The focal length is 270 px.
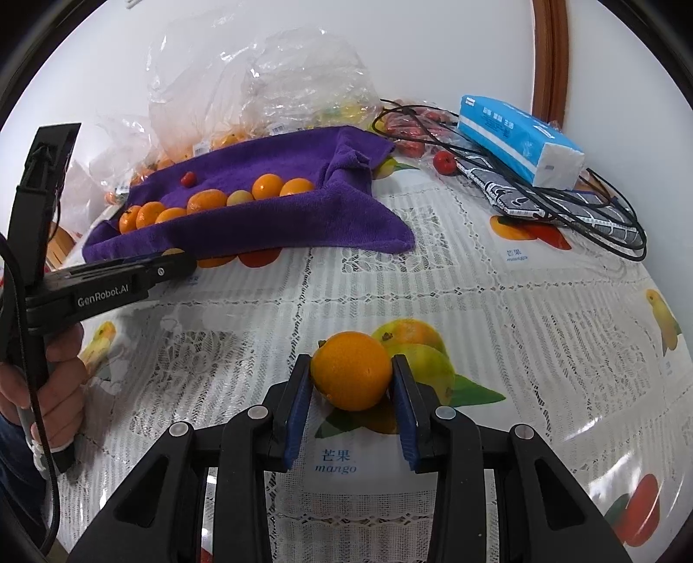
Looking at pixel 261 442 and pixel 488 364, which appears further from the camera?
pixel 488 364

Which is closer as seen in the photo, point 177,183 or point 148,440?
point 148,440

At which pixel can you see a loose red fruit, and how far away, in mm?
(445, 163), 251 mm

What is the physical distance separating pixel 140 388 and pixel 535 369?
0.759ft

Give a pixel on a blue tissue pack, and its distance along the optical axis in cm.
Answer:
[518,140], 20.2 cm

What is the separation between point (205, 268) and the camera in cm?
19.4

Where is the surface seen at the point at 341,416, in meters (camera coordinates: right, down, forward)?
(-0.005, 0.053, 0.109)

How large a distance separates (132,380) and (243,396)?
0.300 ft

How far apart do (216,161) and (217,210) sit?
0.22m

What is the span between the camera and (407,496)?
3.23 inches

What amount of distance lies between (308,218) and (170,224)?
124 mm

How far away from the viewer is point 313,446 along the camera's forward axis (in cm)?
10.0

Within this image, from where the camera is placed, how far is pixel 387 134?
28.4 cm

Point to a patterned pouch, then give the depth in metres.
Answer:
[511, 200], 0.183 metres

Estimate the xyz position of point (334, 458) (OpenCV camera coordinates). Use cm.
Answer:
(-0.8, 6.8, 9.6)

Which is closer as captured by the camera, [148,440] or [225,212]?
[148,440]

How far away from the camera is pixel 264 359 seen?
0.14 m

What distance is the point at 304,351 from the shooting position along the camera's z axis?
0.451ft

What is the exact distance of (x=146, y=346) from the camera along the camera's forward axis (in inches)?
5.74

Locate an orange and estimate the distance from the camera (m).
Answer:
(351,371), 0.098 m

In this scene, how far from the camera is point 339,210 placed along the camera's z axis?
0.17 metres

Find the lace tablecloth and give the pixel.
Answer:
(498, 304)
